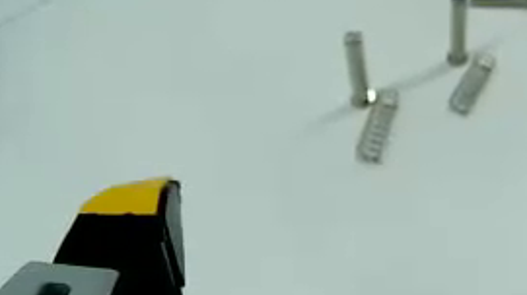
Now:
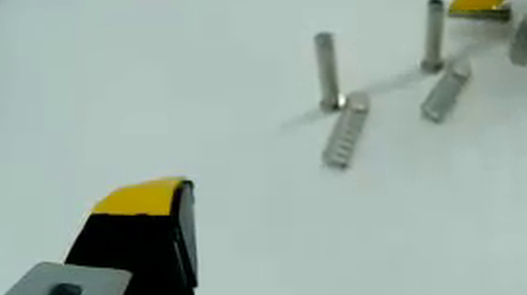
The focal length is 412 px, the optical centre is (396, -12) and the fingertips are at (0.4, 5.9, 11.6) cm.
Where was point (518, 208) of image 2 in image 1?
out of view
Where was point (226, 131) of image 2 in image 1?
[257, 131]
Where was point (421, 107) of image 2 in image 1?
[448, 100]
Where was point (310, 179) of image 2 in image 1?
[340, 175]
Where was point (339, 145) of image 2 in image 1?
[370, 140]
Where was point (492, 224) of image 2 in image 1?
[518, 214]
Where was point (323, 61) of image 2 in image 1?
[352, 58]
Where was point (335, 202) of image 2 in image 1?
[364, 198]
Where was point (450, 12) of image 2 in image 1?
[473, 4]
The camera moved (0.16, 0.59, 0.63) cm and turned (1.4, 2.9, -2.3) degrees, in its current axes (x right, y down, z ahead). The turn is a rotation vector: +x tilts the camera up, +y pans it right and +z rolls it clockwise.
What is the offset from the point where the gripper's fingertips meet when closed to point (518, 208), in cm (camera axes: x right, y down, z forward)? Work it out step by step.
In image 1: out of view, so can't triangulate
Estimated depth ≈ 20.0 cm
Right of the camera ≈ 6.8 cm
Down from the camera ≈ 12.4 cm
Offset = (right, down, depth) - fingertips = (6.8, 12.4, 20.0) - (0.4, 5.9, 11.6) = (6.4, 6.5, 8.4) cm
Would the fingertips close on that exact spot? no
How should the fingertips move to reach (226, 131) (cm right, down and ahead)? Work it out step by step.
In image 1: (257, 131)
Lens distortion: too large to triangulate
Estimated depth ≈ 24.9 cm
Right of the camera ≈ -11.4 cm
Down from the camera ≈ 9.6 cm
Offset = (right, down, depth) - fingertips = (-11.4, 9.6, 24.9) - (0.4, 5.9, 11.6) = (-11.8, 3.7, 13.3) cm
Would the fingertips close on that exact spot? no
